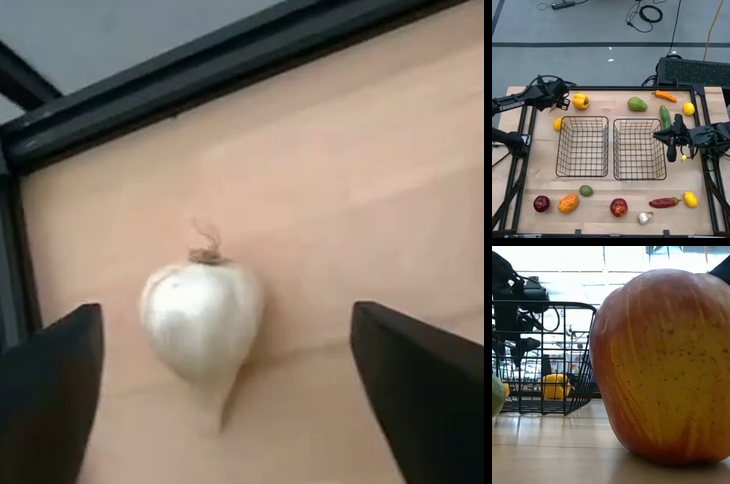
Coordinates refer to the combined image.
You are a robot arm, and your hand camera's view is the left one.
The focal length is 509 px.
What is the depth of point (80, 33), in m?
1.25
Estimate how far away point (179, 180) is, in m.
0.22
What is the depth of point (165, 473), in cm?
20.5
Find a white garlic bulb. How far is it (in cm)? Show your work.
Location: (201, 317)
Edges: (162, 360), (264, 293)
Apparent span = sqrt((264 - 162)^2 + (360 - 293)^2) = 122 px
Actual span ≈ 4.4 cm
Distance = focal length * actual span / apparent span = 509 * 4.4 / 122 = 18.4 cm
